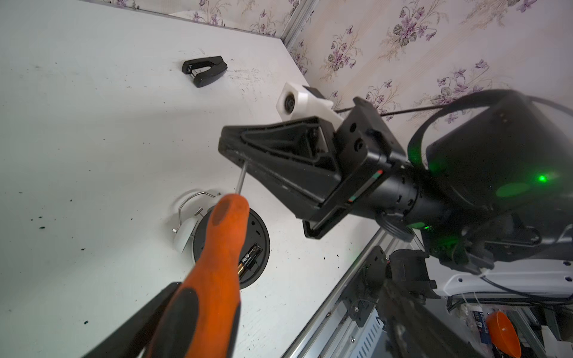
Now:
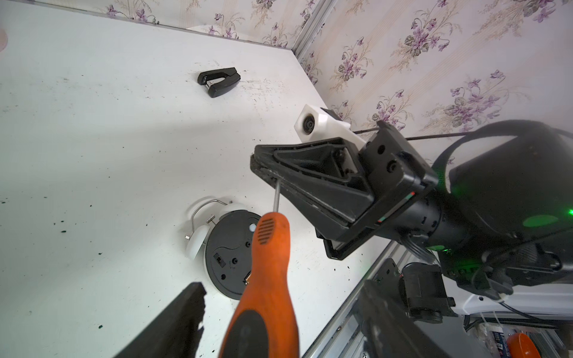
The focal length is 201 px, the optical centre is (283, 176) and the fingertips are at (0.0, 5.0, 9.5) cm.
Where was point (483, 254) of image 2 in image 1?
[463, 229]
